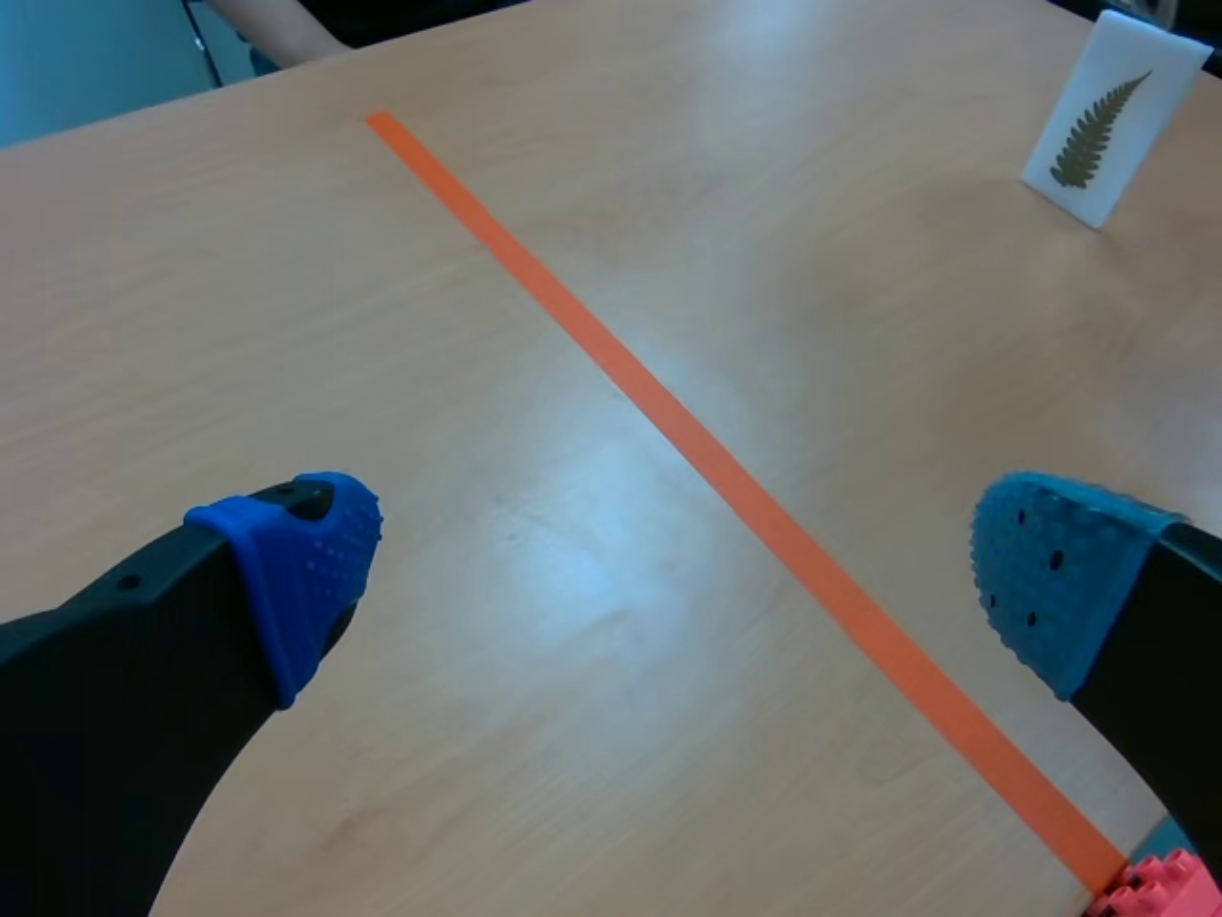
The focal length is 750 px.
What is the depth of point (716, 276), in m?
0.439
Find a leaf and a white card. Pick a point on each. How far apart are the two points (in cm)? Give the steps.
Leaf: at (1089, 138), depth: about 46.2 cm
White card: at (1135, 71), depth: about 43.0 cm
Offset across the image: about 2.5 cm
Depth offset = 46.2 - 43.0 = 3.2 cm
Straight-line distance = sqrt(offset across the image^2 + depth offset^2) = sqrt(2.5^2 + 3.2^2) = 4.1 cm
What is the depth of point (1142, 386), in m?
0.404
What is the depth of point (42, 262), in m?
0.426
